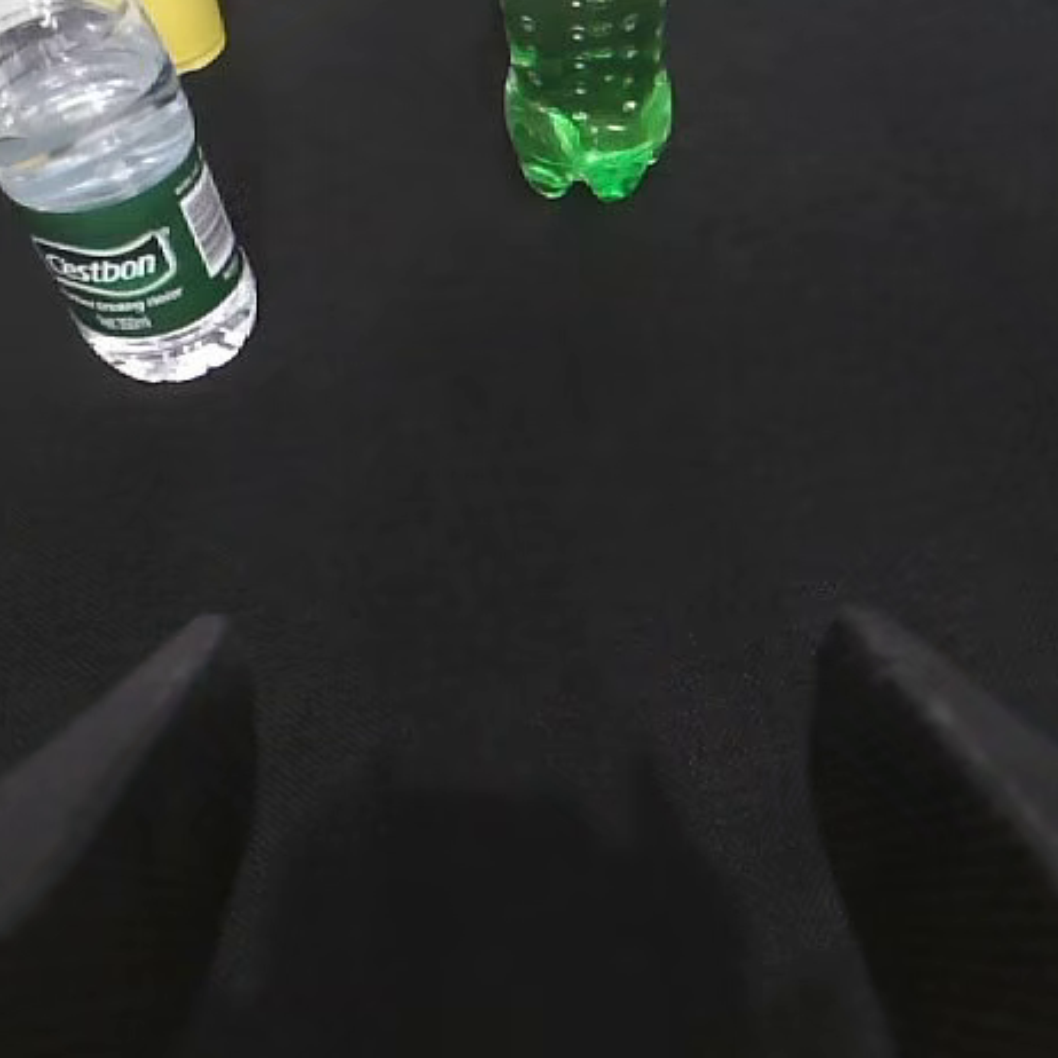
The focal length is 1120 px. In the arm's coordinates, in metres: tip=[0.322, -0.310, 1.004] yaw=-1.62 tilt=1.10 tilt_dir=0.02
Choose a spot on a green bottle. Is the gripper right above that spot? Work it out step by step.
Green bottle: at (587, 76)
Where the gripper would land: (622, 1043)
Error right in the image: about 0.008 m (measured in the arm's xy plane; from this camera angle, the point appears left of the landing spot)
Error up in the image: about 0.279 m
Image right, in the arm's axes = (cos(yaw), sin(yaw)) = (cos(-1.62), sin(-1.62)) = (-0.049, -0.999)
Image up, in the arm's axes = (-sin(yaw), cos(yaw)) = (0.999, -0.049)
Move = error right * image right + error up * image up = 0.008 * (-0.049, -0.999) + 0.279 * (0.999, -0.049) = (0.278, -0.022) m
Goal = tip + move = (0.322, -0.310) + (0.278, -0.022) = (0.600, -0.332) m
Length of the move = sqrt(0.278^2 + (-0.022)^2) = 0.279 m
Lined up (within 0.02 m)? 0.279 >= 0.02, so no
